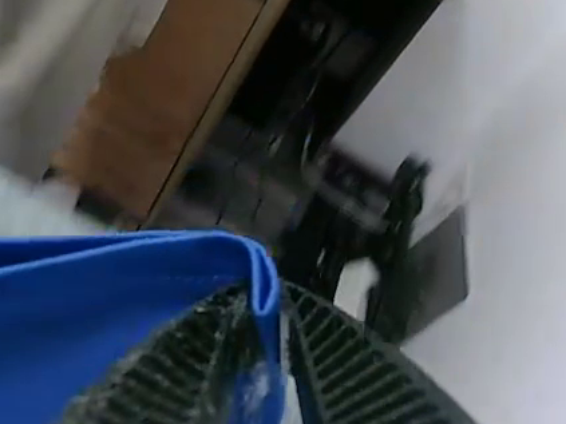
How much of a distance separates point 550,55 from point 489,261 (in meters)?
0.418

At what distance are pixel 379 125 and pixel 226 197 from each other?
1.380 ft

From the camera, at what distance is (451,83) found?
1325 mm

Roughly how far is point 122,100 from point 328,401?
1008 mm

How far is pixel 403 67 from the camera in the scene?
1367 millimetres

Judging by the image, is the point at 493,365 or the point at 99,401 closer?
the point at 99,401

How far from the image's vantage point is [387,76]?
140.1 cm

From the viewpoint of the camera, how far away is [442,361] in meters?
0.958

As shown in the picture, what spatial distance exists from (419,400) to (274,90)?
4.510 ft

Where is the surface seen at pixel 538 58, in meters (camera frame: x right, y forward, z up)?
(0.484, 1.121, 0.292)

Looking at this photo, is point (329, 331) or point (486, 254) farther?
point (486, 254)

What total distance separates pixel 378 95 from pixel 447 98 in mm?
173

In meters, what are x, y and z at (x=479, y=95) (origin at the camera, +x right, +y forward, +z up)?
(0.419, 1.266, 0.248)

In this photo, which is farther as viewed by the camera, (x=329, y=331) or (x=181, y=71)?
(x=181, y=71)

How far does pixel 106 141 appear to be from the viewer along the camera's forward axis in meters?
1.107

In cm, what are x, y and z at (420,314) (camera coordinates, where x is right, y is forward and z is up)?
(25.0, 109.8, -18.6)

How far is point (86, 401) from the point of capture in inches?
3.66

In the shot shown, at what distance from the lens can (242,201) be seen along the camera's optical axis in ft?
4.523

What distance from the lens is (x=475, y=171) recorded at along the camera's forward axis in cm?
115.7

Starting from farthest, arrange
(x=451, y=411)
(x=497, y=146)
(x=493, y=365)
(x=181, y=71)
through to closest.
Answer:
(x=497, y=146), (x=181, y=71), (x=493, y=365), (x=451, y=411)

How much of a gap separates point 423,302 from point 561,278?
0.340 metres

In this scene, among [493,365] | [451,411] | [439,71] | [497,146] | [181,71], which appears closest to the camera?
[451,411]

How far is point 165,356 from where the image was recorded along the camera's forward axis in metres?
0.102
